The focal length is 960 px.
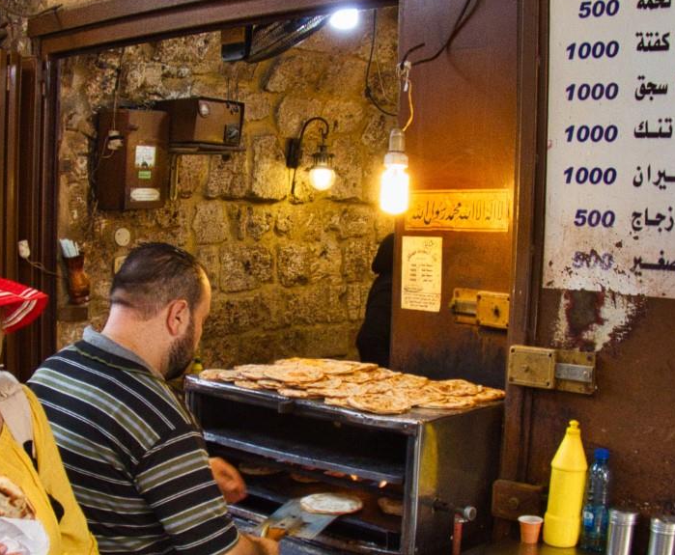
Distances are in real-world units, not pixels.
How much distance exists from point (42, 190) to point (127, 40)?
1.07 metres

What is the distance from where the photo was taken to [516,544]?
333 cm

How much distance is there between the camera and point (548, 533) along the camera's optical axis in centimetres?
330

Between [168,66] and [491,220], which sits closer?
[491,220]

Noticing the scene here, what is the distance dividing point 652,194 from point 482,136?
2.60 feet

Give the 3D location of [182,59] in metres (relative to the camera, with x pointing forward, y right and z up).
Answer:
(6.22, -1.00, 1.39)

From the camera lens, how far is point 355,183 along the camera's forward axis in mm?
7065

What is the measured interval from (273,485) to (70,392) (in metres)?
1.37

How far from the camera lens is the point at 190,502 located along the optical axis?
2624 mm

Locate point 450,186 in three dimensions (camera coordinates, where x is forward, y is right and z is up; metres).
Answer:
(3.85, 0.44, 0.35)

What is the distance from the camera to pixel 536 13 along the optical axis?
3326 millimetres

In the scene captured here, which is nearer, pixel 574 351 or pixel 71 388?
pixel 71 388

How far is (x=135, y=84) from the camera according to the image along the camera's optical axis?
5.95 meters

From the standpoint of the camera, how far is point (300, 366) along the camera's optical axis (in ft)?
13.4

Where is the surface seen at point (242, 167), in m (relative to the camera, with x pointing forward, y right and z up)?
(6.45, -0.64, 0.73)

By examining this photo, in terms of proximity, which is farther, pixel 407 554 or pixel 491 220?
pixel 491 220

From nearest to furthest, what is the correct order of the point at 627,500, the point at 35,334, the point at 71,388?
the point at 71,388 → the point at 627,500 → the point at 35,334

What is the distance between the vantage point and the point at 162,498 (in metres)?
2.62

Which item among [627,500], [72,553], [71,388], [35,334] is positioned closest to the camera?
[72,553]

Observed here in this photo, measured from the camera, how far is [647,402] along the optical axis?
3175mm

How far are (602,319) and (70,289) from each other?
10.9 ft

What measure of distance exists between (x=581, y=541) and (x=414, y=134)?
1683 mm

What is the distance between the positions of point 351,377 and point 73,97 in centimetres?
276
